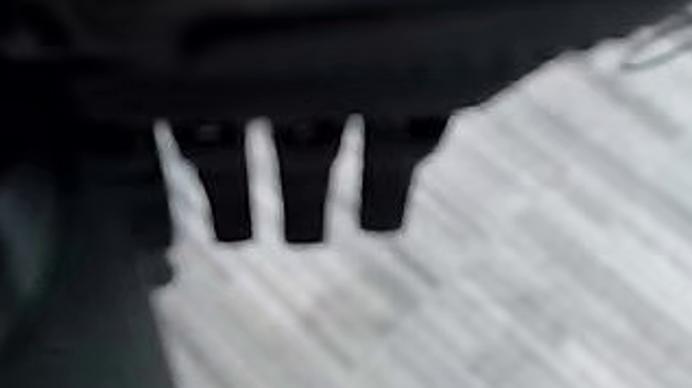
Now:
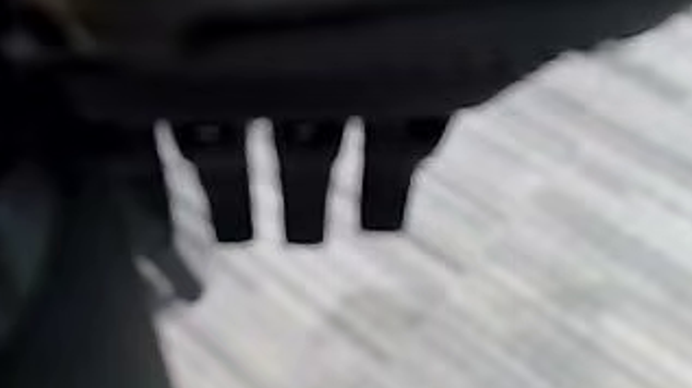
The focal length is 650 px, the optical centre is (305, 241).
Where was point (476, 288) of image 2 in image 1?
[448, 303]
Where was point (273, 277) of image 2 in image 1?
[250, 270]
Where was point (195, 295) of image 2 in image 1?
[166, 279]
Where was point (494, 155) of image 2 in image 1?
[483, 173]
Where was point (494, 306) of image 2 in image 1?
[463, 323]
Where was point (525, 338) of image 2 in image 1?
[489, 359]
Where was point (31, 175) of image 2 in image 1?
on the gripper
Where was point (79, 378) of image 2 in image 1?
on the gripper
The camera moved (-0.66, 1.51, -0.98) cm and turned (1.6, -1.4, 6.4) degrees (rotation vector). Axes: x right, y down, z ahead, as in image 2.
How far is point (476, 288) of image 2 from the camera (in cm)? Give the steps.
Same point in image 1: (448, 303)
Lens distortion: small
Corrected for the turn = (448, 303) rotated by (-1.6, 1.4, -6.4) degrees = (472, 304)
Parallax in y = 304 - 288 = 16 px
Pixels from centre = 304 - 241 = 63 px
Depth = (focal length · move down - pixels from centre · move ahead) / parallax = (650 · 1.51 - 63 · (-0.98)) / 16 = (981.5 - (-61.74)) / 16 = 1043.24 / 16 = 65.2 cm
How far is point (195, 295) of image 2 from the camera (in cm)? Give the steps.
Same point in image 1: (166, 279)
Lens distortion: small
Corrected for the turn = (166, 279) rotated by (-1.6, 1.4, -6.4) degrees = (188, 311)
Parallax in y = 311 - 295 = 16 px
Pixels from centre = 311 - 241 = 70 px
Depth = (focal length · move down - pixels from centre · move ahead) / parallax = (650 · 1.51 - 70 · (-0.98)) / 16 = (981.5 - (-68.6)) / 16 = 1050.1 / 16 = 65.6 cm
